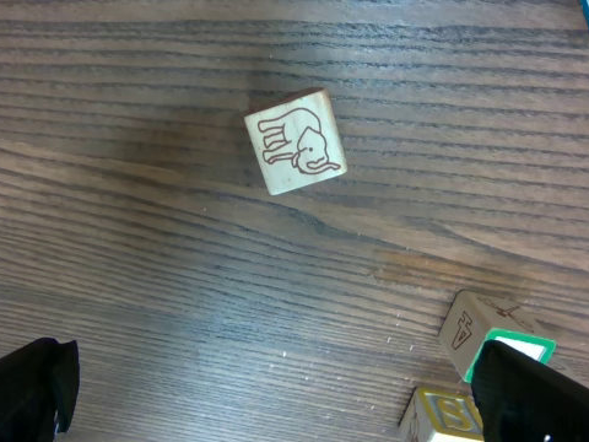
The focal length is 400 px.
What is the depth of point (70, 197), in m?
0.18
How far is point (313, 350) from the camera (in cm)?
20.5
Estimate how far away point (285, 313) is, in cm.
19.8
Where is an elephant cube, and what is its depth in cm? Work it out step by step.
Position in the image: (293, 143)
Opposite edges: (284, 101), (311, 183)
Size in the image = √((311 − 284)² + (183 − 101)²) = 86 px
Physical size ≈ 3.0 cm
Depth = focal length × physical size ÷ size in the image = 400 × 3.0 ÷ 86 = 14.0 cm
